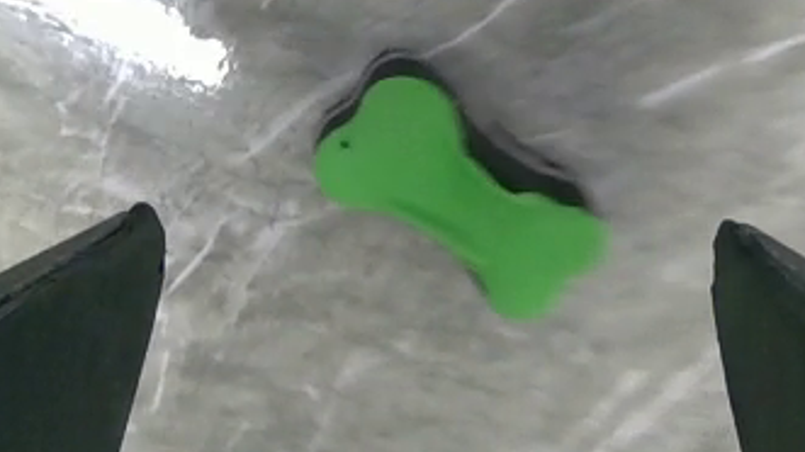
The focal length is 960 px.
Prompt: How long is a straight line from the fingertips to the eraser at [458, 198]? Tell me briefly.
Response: The Euclidean distance from the gripper fingertips to the eraser at [458, 198] is 3.1in.

